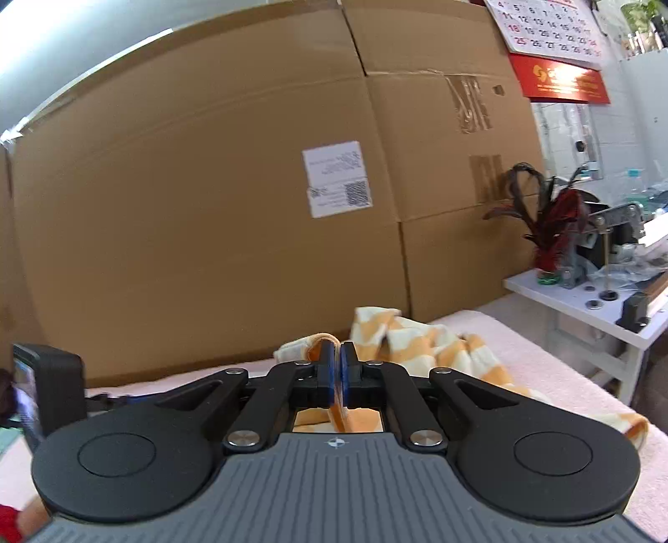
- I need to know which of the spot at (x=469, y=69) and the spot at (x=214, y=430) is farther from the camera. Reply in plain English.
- The spot at (x=469, y=69) is the farther one.
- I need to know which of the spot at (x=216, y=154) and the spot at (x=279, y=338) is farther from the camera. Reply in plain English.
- The spot at (x=279, y=338) is the farther one.
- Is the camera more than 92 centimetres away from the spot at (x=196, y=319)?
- No
